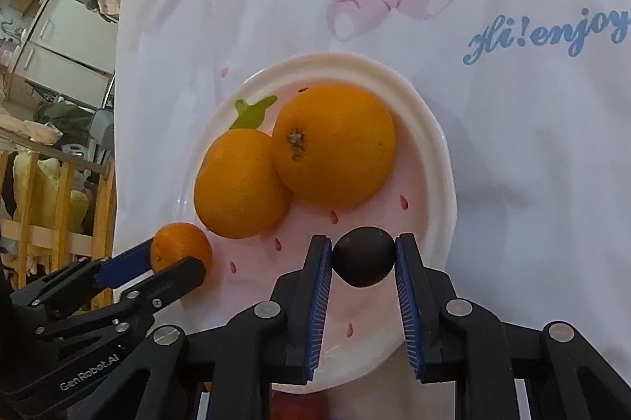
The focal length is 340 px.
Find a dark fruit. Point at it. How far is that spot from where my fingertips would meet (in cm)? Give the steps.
Where the fingertips would meet: at (365, 253), depth: about 12.9 cm
Dark fruit: at (362, 256), depth: about 11.4 cm
Ahead = object depth - fingertip depth = 11.4 - 12.9 = -1.5 cm
Right of the fingertips: about -0.1 cm
Down from the fingertips: about -0.3 cm
Total distance = sqrt(ahead^2 + right^2 + down^2) = sqrt((-1.5)^2 + (-0.1)^2 + (-0.3)^2) = 1.5 cm
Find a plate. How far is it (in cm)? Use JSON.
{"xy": [417, 199], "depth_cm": 16.2}
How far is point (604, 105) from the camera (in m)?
0.123
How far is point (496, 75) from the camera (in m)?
0.153
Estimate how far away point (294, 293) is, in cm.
8.6
